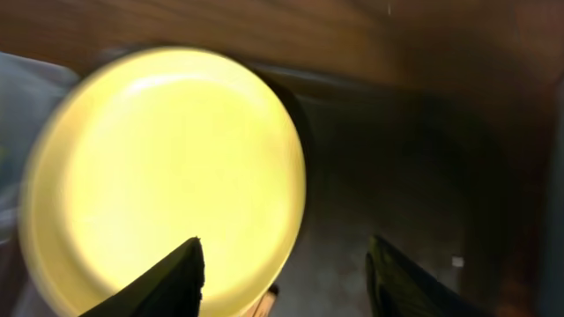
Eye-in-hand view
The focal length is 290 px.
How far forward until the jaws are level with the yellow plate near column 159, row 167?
11.5 cm
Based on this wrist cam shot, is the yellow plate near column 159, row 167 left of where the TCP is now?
yes
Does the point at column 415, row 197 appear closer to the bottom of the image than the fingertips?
no
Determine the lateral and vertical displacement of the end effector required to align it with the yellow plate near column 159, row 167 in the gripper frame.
left 8.9 cm and down 2.3 cm
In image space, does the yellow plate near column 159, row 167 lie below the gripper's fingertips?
no
